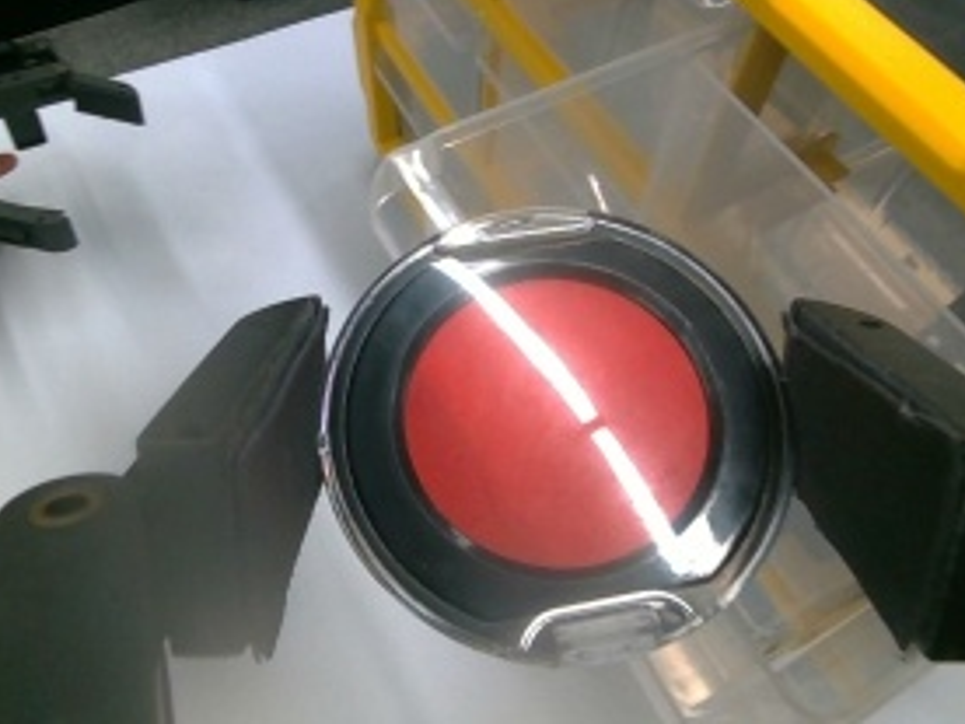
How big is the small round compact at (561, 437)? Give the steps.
Real size ≈ 5.9 cm
Endpoints: (323, 437), (788, 437)
Size in pixels = 788 - 323 = 465 px
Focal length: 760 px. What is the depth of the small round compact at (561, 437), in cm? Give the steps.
Distance from the camera = focal length × real size / size in pixels = 760 × 5.9 / 465 = 9.6 cm
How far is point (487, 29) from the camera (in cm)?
30.0
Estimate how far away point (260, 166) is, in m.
0.523
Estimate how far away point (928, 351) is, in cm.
8.5
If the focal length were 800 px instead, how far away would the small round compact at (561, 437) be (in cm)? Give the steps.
Distance from the camera = focal length × real size / size in pixels = 800 × 5.9 / 465 = 10.2 cm
